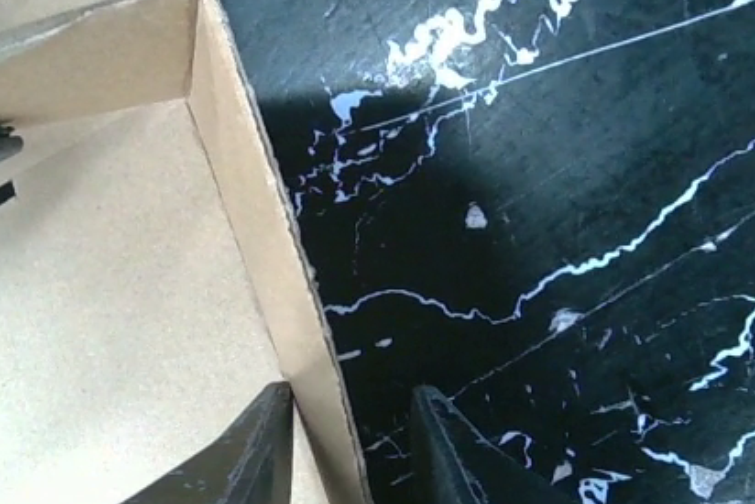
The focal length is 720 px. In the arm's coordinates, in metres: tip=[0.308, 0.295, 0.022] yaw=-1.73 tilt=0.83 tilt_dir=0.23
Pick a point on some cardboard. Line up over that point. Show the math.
Cardboard: pixel (24, 369)
Where the gripper would land: (350, 398)
Error right in the image ≈ -0.093 m
Error up in the image ≈ -0.001 m
Image right, in the arm's axes = (cos(yaw), sin(yaw)) = (cos(-1.73), sin(-1.73)) = (-0.159, -0.987)
Image up, in the arm's axes = (-sin(yaw), cos(yaw)) = (0.987, -0.159)
Move = error right × image right + error up × image up = -0.093 × (-0.159, -0.987) + (-0.001) × (0.987, -0.159) = (0.014, 0.092) m
Goal = tip + move = (0.308, 0.295) + (0.014, 0.092) = (0.322, 0.387) m
Length of the move = √(0.014² + 0.092²) = 0.093 m
Already lined up (within 0.02 m)? 0.093 ≥ 0.02, so no
